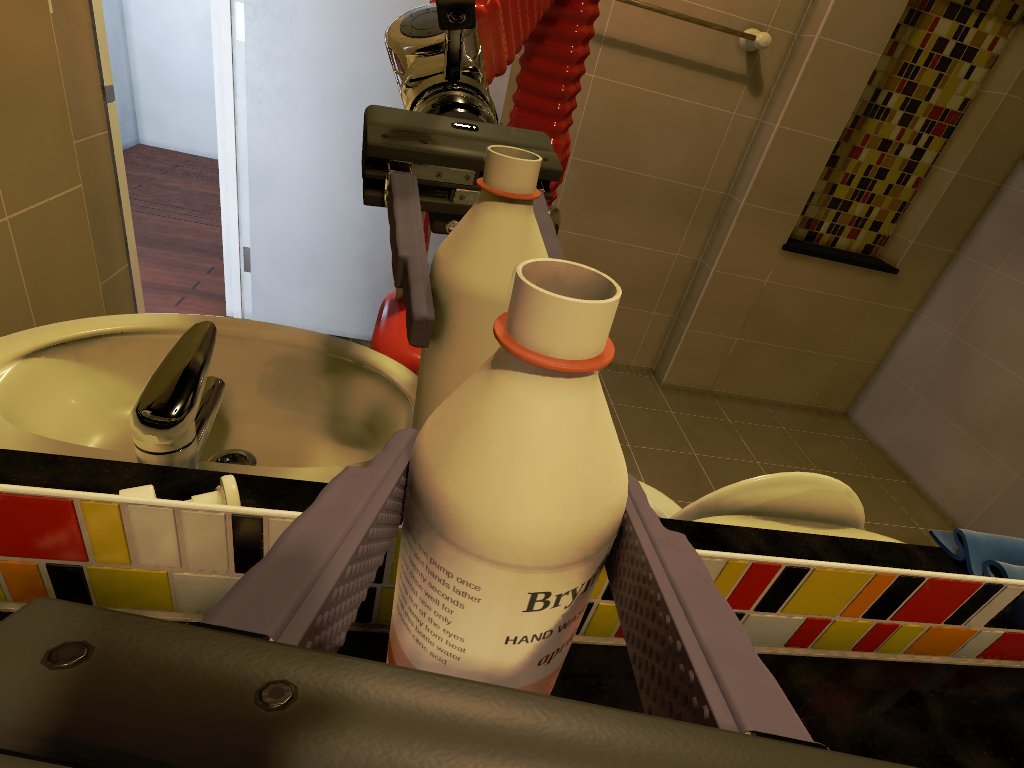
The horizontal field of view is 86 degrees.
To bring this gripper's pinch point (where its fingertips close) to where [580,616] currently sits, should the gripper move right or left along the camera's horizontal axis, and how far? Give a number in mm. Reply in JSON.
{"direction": "right", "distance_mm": 22}

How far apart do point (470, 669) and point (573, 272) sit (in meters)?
0.124

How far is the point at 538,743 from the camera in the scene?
0.064 meters

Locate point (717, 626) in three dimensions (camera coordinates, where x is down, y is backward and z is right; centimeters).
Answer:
(5.1, -11.5, 4.3)

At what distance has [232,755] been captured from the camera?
5.5 cm

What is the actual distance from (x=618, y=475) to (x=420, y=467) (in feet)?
0.184

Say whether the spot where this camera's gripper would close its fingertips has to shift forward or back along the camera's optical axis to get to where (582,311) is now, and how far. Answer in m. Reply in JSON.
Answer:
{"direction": "back", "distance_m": 0.077}

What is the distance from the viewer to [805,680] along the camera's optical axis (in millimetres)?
378

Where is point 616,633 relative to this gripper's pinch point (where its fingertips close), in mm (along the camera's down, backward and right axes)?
(129, -159, 69)

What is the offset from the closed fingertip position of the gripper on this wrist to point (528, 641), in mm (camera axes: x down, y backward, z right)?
(41, 41, 5)

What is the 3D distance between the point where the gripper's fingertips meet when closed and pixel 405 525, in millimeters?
50

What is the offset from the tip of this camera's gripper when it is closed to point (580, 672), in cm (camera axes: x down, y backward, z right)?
(14.5, -14.0, 4.3)

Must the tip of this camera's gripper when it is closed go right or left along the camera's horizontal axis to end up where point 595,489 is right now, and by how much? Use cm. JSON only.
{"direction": "right", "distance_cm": 2.2}

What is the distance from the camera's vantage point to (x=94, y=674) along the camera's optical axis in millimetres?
61

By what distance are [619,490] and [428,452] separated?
5.5cm

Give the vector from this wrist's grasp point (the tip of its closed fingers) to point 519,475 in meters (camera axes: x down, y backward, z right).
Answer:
(-0.013, 0.065, 0.002)

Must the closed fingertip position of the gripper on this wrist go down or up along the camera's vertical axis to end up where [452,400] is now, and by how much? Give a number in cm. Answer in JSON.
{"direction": "up", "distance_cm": 3.1}

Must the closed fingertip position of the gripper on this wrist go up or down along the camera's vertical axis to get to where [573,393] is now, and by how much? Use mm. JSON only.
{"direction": "up", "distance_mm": 34}

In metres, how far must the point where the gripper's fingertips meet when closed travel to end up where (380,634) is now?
0.194

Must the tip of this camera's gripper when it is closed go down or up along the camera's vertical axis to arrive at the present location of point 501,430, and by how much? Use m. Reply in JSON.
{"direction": "up", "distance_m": 0.024}
